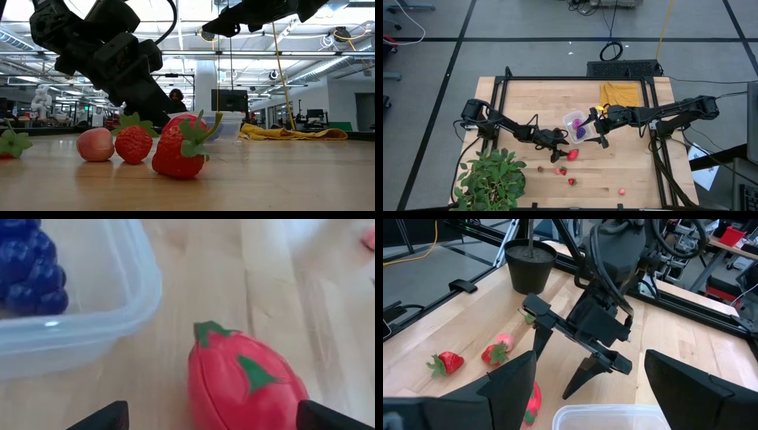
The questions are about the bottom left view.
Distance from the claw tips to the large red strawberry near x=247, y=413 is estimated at 1.6 centimeters.
